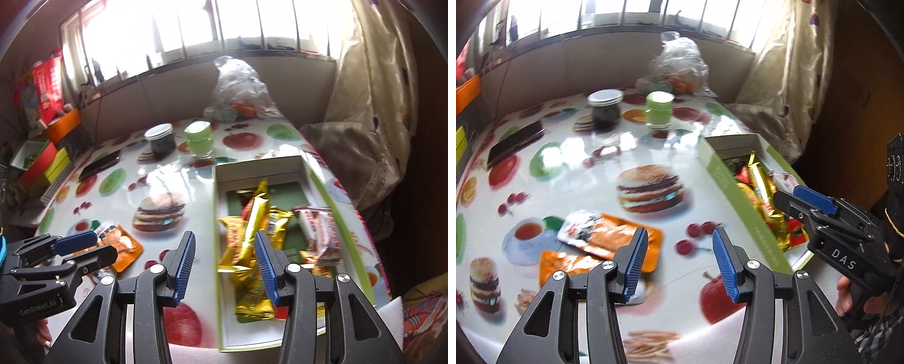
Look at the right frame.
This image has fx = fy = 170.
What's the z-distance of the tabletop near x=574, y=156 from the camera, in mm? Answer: around 247 mm
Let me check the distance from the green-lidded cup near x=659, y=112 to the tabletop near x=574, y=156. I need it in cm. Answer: around 17.6 cm
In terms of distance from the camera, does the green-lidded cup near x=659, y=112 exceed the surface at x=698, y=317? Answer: yep
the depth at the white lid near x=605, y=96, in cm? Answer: around 28.4 cm
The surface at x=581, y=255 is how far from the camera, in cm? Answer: around 15.7 cm
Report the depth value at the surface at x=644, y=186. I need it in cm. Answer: around 23.5 cm
